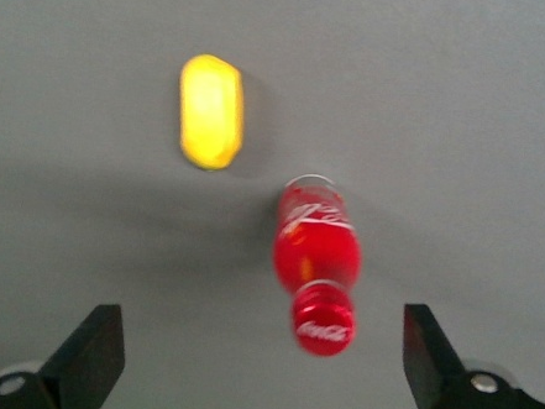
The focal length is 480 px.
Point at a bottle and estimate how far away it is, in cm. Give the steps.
Location: (315, 245)
Endpoints: (274, 265), (360, 265)
Size in pixels = 360 − 274 = 86 px
Physical size ≈ 4.5 cm
Depth = focal length × physical size ÷ size in pixels = 480 × 4.5 ÷ 86 = 25.1 cm
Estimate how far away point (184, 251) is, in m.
0.385
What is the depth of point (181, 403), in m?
0.413
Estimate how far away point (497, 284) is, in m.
0.392
